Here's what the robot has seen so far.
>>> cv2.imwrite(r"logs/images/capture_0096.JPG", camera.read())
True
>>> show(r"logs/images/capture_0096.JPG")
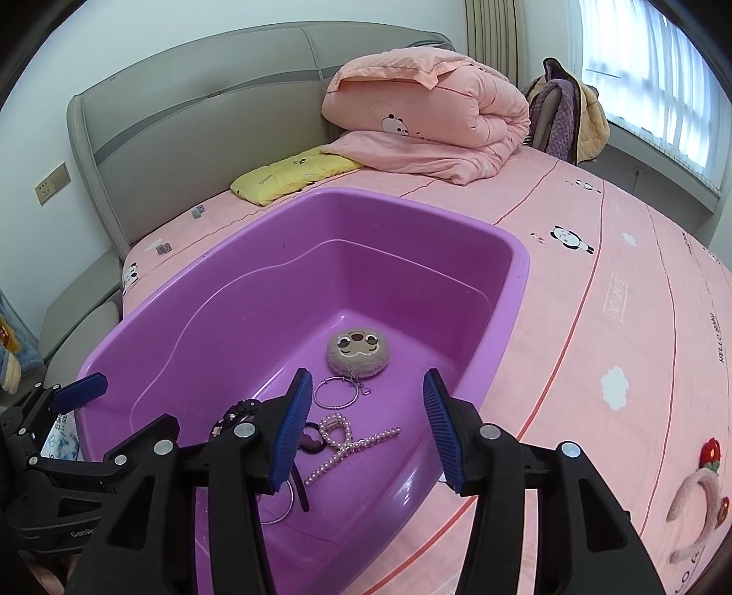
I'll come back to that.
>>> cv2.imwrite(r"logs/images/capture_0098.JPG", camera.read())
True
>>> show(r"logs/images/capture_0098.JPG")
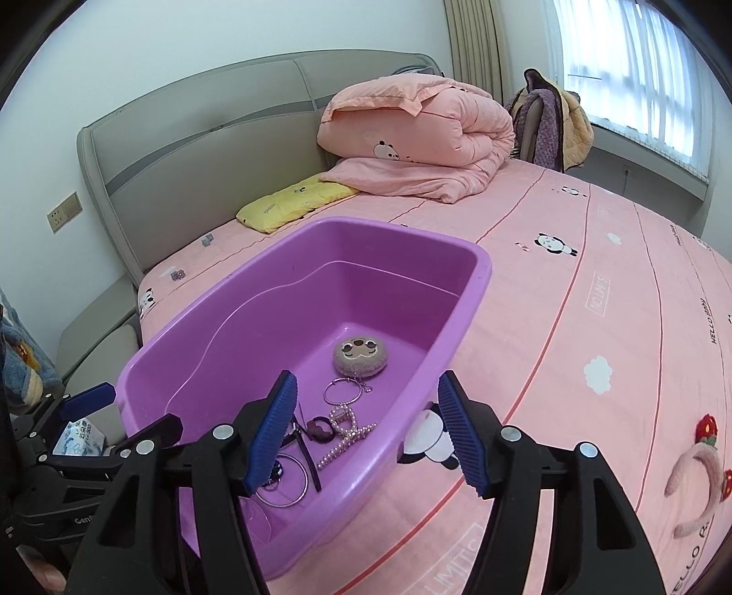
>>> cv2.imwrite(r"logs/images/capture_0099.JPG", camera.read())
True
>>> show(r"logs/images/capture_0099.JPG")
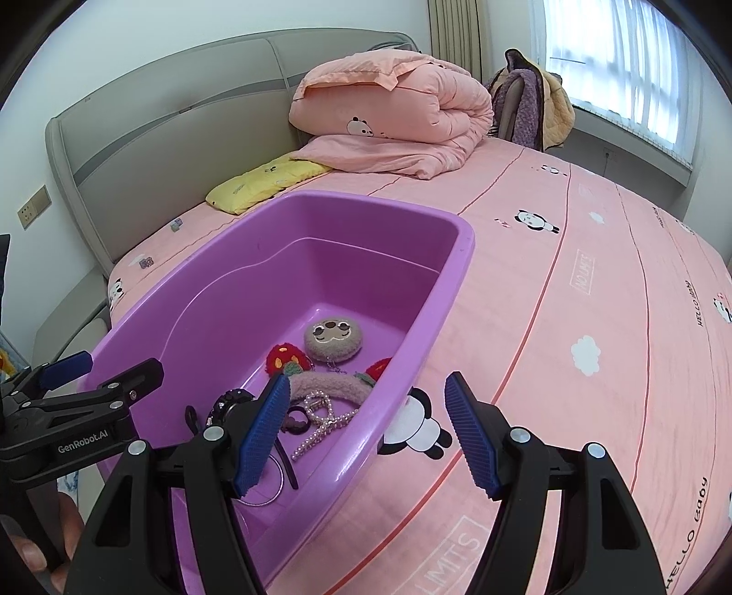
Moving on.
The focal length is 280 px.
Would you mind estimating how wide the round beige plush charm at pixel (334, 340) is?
0.076 meters.
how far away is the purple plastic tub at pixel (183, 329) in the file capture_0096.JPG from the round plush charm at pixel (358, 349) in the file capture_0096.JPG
0.197 meters.
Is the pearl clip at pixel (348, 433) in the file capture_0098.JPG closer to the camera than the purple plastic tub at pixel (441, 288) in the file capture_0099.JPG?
No.
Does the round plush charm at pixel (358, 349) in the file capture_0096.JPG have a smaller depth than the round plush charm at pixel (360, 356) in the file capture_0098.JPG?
Yes.
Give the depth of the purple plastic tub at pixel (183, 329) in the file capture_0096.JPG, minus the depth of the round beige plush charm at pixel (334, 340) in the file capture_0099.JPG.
-0.122 meters.
